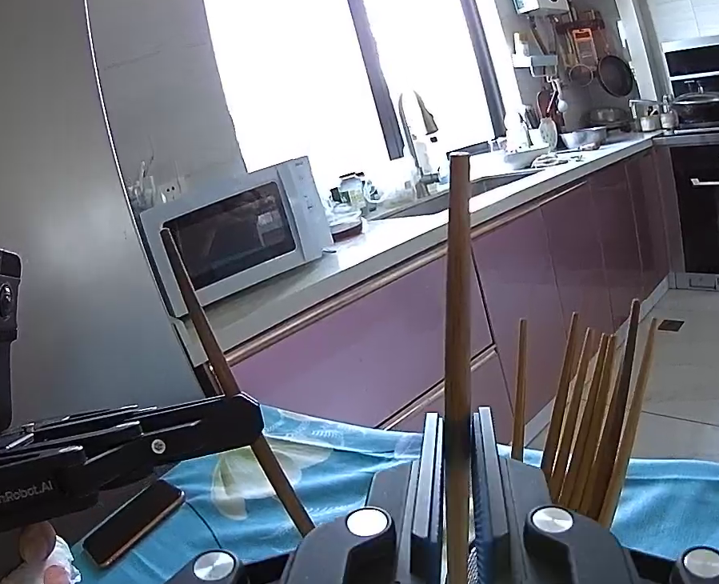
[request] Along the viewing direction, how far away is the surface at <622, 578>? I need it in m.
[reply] Around 0.055 m.
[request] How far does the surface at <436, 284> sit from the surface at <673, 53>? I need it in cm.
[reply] Around 206.5 cm.
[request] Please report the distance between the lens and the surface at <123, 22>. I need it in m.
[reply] Around 1.193 m.
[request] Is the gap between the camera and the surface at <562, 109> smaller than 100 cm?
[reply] No.
